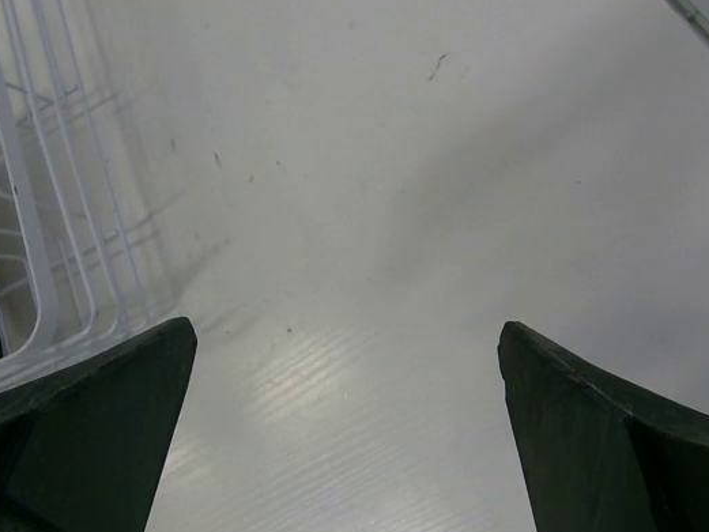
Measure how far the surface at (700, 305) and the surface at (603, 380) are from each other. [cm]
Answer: 20.9 cm
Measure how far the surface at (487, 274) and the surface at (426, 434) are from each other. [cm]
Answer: 9.4 cm
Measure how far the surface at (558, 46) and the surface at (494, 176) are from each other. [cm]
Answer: 8.3 cm
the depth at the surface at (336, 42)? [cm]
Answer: 33.5 cm
